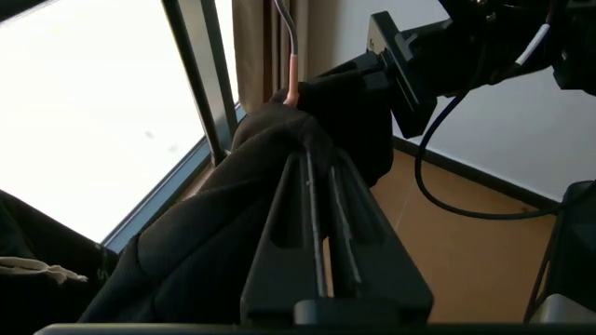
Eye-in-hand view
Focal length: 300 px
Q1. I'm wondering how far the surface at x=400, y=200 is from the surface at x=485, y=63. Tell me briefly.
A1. Close to 123.6 centimetres.

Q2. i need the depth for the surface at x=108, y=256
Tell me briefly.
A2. Its depth is about 66.2 centimetres.

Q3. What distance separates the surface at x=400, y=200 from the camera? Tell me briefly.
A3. Depth: 142.3 centimetres.

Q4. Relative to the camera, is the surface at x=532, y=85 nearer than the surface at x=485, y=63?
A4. No

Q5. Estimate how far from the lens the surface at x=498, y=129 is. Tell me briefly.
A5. It's 121.9 centimetres away.

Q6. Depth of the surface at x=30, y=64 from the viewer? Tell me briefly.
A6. Roughly 86.5 centimetres.

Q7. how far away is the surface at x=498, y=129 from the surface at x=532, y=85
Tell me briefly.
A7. approx 22.3 centimetres

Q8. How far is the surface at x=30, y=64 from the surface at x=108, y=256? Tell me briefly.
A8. About 64.0 centimetres.

